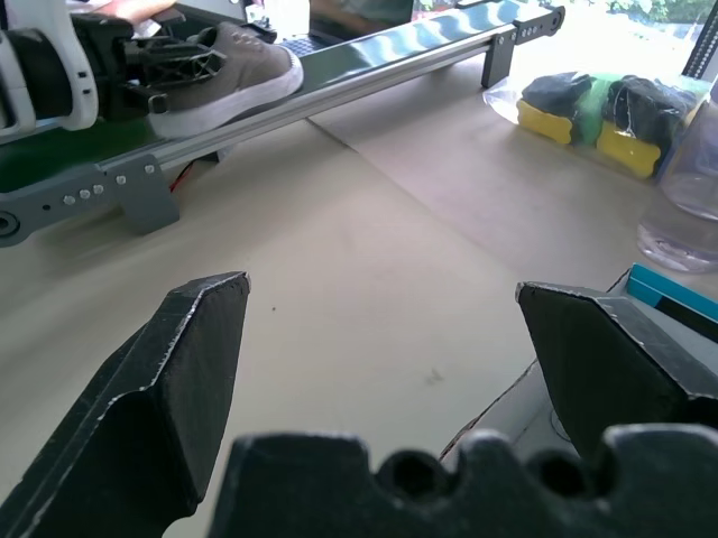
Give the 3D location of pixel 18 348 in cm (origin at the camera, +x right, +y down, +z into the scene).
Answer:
(-22.1, 5.3, 28.5)

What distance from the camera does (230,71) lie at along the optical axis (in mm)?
357

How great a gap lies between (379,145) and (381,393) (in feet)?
1.00

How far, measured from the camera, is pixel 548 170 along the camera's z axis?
1.442 feet

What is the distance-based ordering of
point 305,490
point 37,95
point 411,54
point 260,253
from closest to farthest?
1. point 305,490
2. point 37,95
3. point 260,253
4. point 411,54

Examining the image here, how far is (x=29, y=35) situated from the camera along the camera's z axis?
25.8 cm

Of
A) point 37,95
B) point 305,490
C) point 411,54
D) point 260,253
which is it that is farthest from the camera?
point 411,54

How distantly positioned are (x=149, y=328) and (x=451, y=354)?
23.7 cm

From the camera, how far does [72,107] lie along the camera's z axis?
282 mm

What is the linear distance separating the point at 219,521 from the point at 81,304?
0.33m

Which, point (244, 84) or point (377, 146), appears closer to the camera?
point (244, 84)

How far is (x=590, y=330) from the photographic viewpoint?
7.5 cm

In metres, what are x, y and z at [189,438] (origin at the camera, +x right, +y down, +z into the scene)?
(-0.024, 0.025, 0.064)

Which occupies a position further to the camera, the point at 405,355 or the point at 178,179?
the point at 178,179

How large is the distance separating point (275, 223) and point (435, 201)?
147 mm

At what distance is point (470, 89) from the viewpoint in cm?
57.7

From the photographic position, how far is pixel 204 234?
1.226 feet

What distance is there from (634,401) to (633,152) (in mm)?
428

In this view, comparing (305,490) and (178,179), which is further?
(178,179)

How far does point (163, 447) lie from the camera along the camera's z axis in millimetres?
61

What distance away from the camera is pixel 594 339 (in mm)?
75

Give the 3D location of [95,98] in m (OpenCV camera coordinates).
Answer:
(-0.171, -0.111, 0.287)
